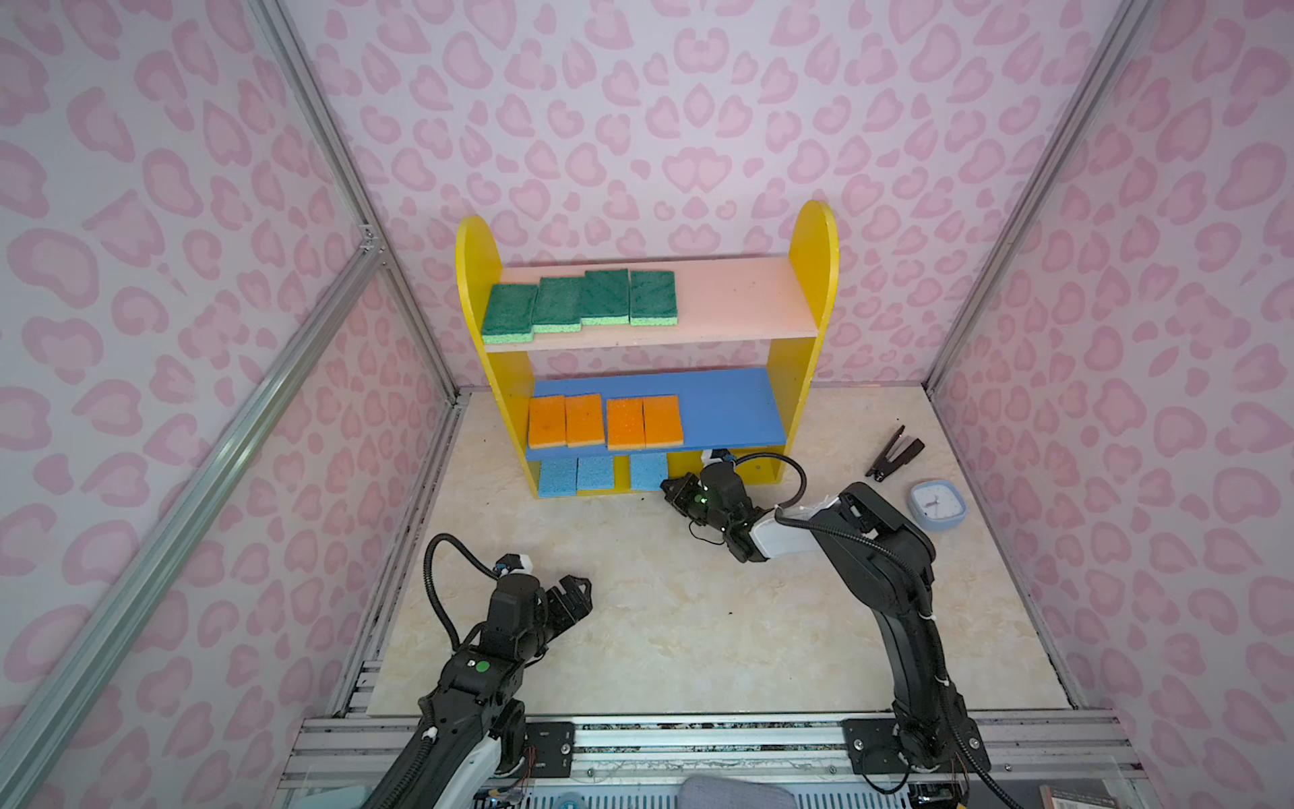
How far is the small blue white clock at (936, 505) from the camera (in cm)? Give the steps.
Real span ≈ 9.9 cm
Opposite edges: (936, 480), (936, 530)
Span in pixels = 530 - 480 = 50 px
Focal length ≈ 500 px
Depth = focal length × real span / span in pixels = 500 × 9.9 / 50 = 99.0 cm
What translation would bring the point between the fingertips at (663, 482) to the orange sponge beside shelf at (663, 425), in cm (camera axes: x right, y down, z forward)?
0.0, -11.4, -5.1
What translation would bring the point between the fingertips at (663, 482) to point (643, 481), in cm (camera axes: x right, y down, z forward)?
-4.0, -0.2, -0.8
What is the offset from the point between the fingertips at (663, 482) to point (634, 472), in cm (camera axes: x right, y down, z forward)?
-5.7, -2.1, -0.6
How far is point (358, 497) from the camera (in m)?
0.933
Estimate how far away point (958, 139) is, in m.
0.850
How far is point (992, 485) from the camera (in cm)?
106.3
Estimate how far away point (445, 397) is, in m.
1.250
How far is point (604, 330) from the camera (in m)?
0.747
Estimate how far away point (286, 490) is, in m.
0.757
